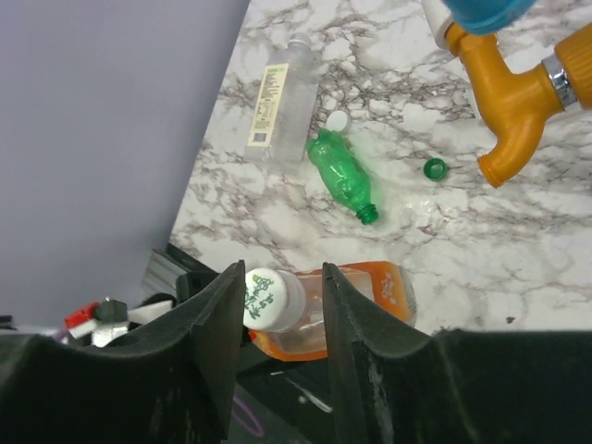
Operator: in this photo, which way does the orange handle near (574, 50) have to slide to end up at the slim green bottle near (346, 180): right or left?
Robot: Left
Operator: Would a robot that picked up the orange handle and carried it to the slim green bottle near (346, 180) need to move it farther from the camera or closer to the camera?
Robot: Farther
Operator: The orange handle is the target. Which way does the white cap near (276, 293) have to move in the image to reach it, right or left?
Robot: Right
